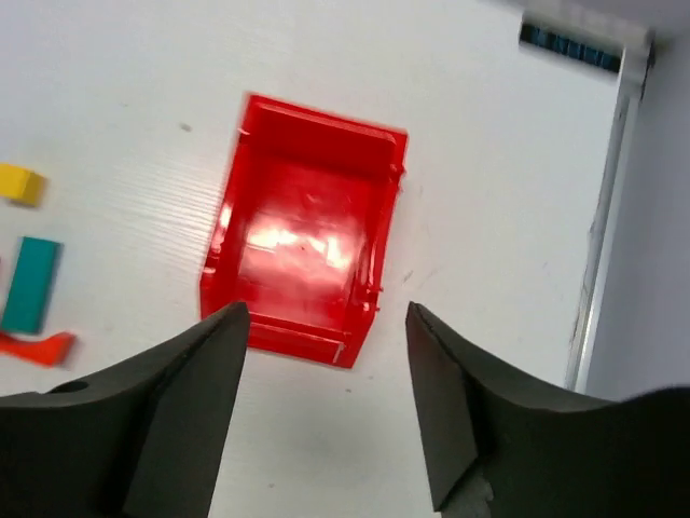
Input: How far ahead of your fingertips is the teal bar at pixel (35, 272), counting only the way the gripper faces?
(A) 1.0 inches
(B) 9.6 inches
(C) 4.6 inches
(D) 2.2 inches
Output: C
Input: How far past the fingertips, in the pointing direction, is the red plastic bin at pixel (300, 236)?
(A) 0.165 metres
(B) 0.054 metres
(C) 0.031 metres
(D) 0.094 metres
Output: A
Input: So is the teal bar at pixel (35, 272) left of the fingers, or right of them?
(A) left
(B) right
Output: A
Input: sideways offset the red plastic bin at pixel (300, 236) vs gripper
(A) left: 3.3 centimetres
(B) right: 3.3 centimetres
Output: A
